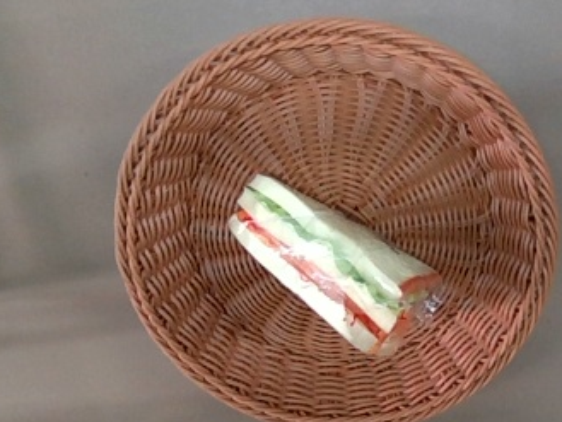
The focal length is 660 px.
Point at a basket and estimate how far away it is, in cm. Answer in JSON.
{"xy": [187, 306], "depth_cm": 48.2}
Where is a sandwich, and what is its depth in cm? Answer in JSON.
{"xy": [337, 265], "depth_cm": 40.2}
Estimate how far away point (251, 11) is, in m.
0.452
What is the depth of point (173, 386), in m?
0.540
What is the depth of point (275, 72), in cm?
43.7
